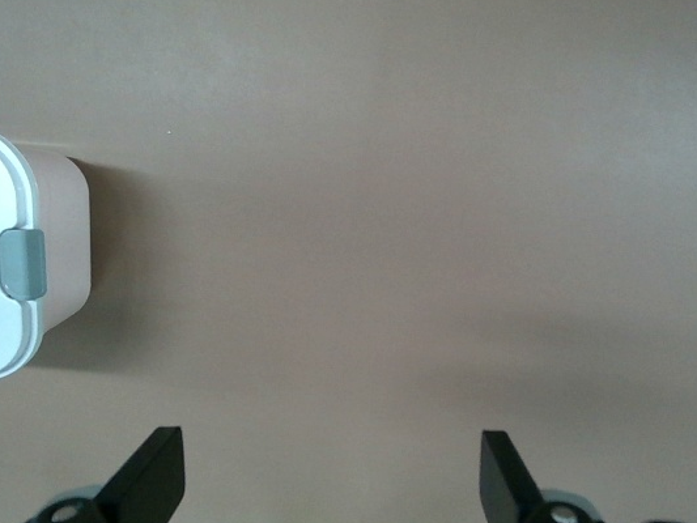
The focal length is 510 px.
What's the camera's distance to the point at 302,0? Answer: 55.2 cm
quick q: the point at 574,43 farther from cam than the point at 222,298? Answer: nope
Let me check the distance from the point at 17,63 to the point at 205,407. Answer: 45.9 cm
